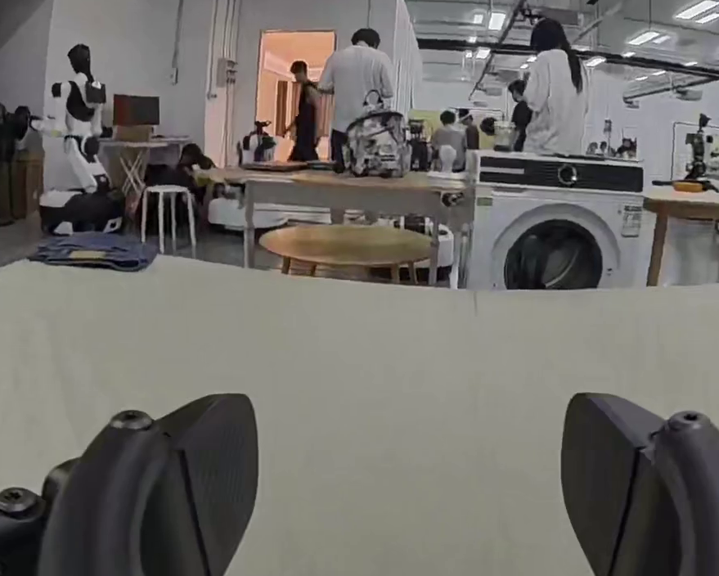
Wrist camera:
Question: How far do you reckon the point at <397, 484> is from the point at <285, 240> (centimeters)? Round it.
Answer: 162 centimeters.

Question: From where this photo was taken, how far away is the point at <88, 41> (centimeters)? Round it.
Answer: 422 centimeters.

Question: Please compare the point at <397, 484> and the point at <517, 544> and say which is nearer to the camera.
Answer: The point at <517, 544>.

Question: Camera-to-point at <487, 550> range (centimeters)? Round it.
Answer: 35 centimeters.

